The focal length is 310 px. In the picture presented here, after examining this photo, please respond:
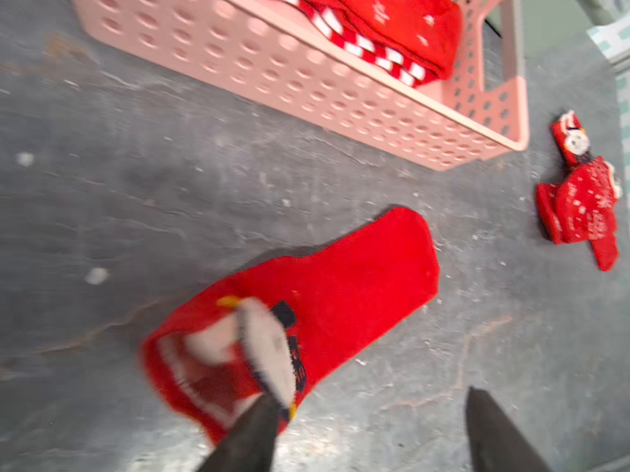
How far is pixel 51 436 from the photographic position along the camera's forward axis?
161 millimetres

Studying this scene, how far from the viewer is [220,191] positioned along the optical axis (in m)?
0.21

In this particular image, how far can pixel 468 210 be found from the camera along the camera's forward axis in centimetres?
30.2

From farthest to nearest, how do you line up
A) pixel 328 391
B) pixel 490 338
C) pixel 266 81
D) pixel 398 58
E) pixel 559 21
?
pixel 559 21, pixel 490 338, pixel 398 58, pixel 328 391, pixel 266 81

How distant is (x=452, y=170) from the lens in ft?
0.98

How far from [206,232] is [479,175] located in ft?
0.92

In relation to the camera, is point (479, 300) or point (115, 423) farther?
point (479, 300)

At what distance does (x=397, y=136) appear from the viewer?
22.9cm

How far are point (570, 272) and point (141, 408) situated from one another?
493mm

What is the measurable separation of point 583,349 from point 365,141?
413 millimetres

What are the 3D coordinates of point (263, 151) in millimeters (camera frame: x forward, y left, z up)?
(220, 33, 54)

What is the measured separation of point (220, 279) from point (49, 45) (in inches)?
5.44

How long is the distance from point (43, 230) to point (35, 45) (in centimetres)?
8.7

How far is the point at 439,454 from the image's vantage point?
0.797 ft

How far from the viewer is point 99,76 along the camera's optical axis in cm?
18.9

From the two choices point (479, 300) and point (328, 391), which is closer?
point (328, 391)

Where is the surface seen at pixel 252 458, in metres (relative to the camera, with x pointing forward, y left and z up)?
(0.081, 0.015, -0.053)

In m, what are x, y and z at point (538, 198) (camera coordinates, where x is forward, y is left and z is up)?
(0.359, -0.292, 0.047)

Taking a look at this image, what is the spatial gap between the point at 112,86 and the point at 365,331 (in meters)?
0.21

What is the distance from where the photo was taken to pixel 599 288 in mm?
412

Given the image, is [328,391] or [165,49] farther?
[328,391]

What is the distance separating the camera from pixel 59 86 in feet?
0.60

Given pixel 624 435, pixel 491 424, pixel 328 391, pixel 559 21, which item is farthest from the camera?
pixel 624 435
